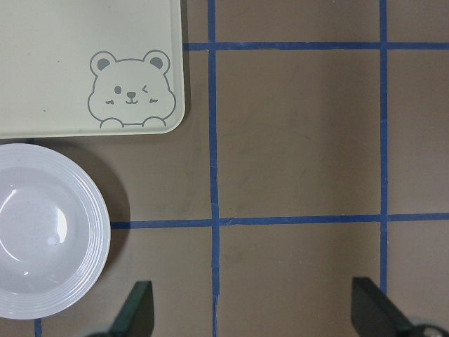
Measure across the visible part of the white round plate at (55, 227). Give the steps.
Real size: about 20.8 cm
Opposite edges: (55, 152), (55, 312)
Size in pixels = 312 - 152 = 160 px
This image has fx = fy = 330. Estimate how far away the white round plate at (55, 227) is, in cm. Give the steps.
Distance = focal length * real size / size in pixels = 330 * 20.8 / 160 = 42.9 cm
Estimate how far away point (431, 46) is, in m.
0.45
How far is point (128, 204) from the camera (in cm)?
44.6
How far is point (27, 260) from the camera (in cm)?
43.5
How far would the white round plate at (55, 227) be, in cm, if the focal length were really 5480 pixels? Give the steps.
Distance = focal length * real size / size in pixels = 5480 * 20.8 / 160 = 712.4 cm
